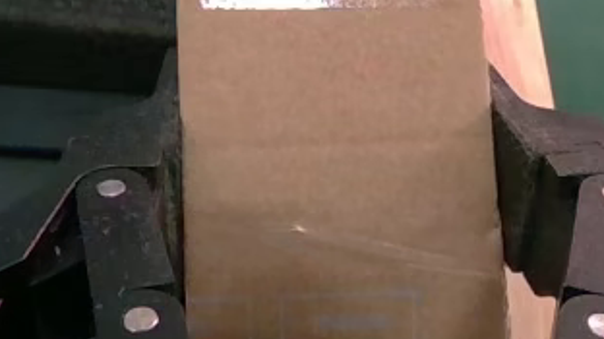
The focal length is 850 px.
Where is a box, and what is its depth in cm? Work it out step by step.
Pixel: (337, 173)
Endpoints: (178, 45), (481, 24)
Span in the image = sqrt((481 - 178)^2 + (45 - 24)^2) = 304 px
Actual span ≈ 5.1 cm
Distance = focal length * actual span / span in the image = 850 * 5.1 / 304 = 14.3 cm
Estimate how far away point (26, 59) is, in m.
0.49
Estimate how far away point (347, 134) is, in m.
0.14
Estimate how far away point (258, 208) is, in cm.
13.9
